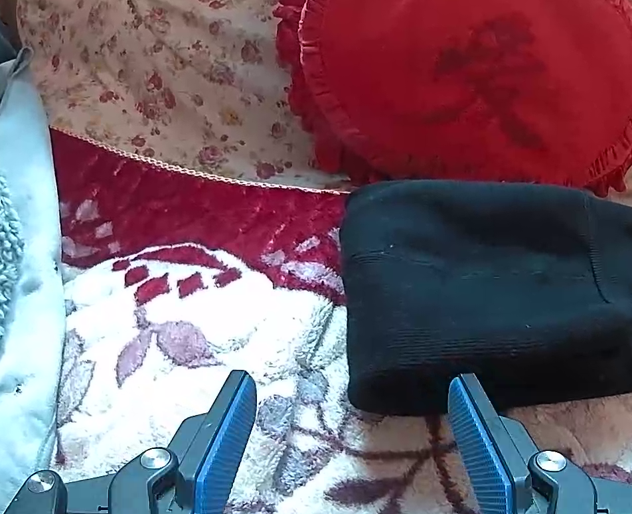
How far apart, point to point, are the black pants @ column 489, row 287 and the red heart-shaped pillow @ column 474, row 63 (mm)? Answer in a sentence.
The actual distance between the black pants @ column 489, row 287 and the red heart-shaped pillow @ column 474, row 63 is close to 228 millimetres.
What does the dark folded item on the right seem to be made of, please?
Soft knitted fabric
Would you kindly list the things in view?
In view are a folded black garment, a red ruffled cushion, a patterned plush blanket, floral fabric, a pale item with a fluffy section and two gripper fingers.
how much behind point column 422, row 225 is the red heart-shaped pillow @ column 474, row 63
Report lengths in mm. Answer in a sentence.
The extra depth of the red heart-shaped pillow @ column 474, row 63 over point column 422, row 225 is 87 millimetres.
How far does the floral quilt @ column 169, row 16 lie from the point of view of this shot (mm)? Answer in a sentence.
The estimated depth of the floral quilt @ column 169, row 16 from the camera is 469 millimetres.
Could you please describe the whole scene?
A folded black garment lies on a plush blanket patterned in white, dark red and mauve, with a red ruffled cushion behind it against floral fabric. A pale item with a fluffy section is at the left edge. Two gripper fingers with blue inner pads reach in from the bottom.
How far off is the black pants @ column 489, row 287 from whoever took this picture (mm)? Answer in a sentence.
The camera depth at the black pants @ column 489, row 287 is 201 millimetres.
